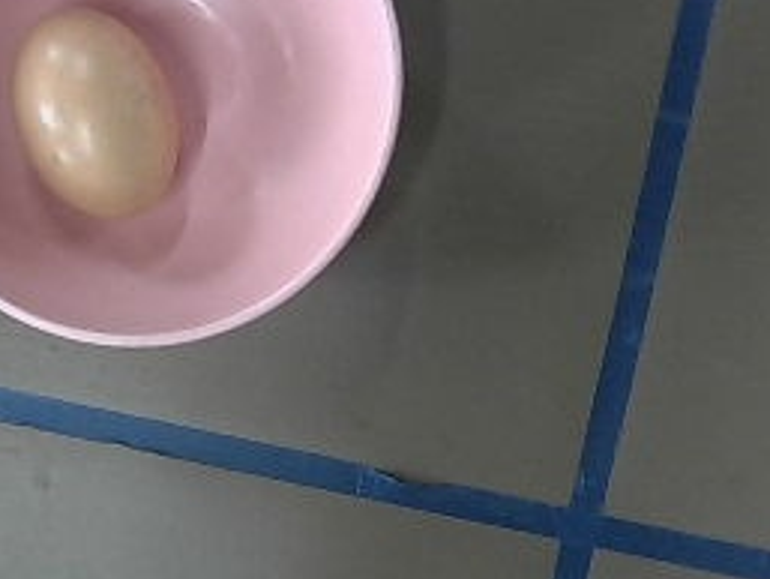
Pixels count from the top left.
Q1. Estimate the egg at (94, 109)'s real width, not how big it looks in the image.
A1. 4.1 centimetres or so.

Q2. Estimate the camera's range to the egg at (94, 109).
A2. Roughly 36.7 centimetres from the viewpoint.

